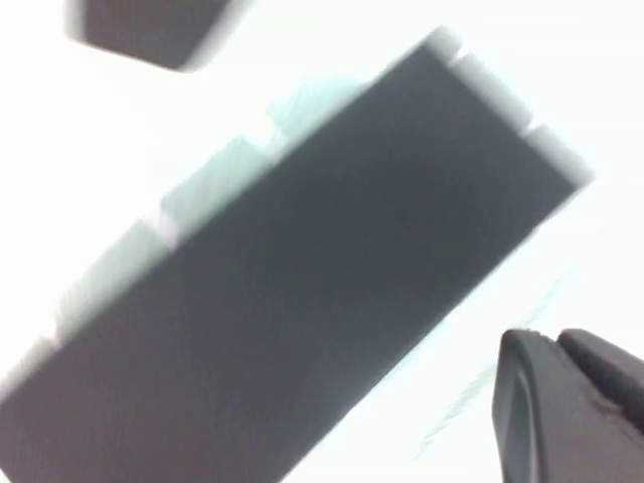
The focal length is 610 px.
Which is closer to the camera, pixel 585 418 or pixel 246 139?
pixel 585 418

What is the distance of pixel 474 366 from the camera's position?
0.210 metres

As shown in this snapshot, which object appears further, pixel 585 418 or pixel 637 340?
pixel 637 340

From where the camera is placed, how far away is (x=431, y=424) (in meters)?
0.204

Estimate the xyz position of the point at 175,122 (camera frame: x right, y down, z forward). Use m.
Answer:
(-0.056, -0.050, 0.238)

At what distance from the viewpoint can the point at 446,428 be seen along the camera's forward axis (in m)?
0.204

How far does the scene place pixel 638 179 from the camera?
234 millimetres

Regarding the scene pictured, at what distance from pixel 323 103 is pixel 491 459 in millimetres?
144

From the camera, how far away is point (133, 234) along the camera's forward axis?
0.731 feet

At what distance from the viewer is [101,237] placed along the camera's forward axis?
223 mm

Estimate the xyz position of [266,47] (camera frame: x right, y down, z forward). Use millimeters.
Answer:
(-21, -83, 249)

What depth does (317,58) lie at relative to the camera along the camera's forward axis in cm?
24.8

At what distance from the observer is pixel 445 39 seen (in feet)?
0.821

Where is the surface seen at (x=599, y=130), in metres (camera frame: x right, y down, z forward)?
(0.110, -0.047, 0.240)

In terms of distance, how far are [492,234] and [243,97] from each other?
0.111 meters

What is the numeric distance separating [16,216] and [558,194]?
196 millimetres

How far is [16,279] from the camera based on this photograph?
217 mm

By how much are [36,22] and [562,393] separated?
0.248m

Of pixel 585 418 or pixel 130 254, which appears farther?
pixel 130 254

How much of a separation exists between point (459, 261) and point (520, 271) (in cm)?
2.8
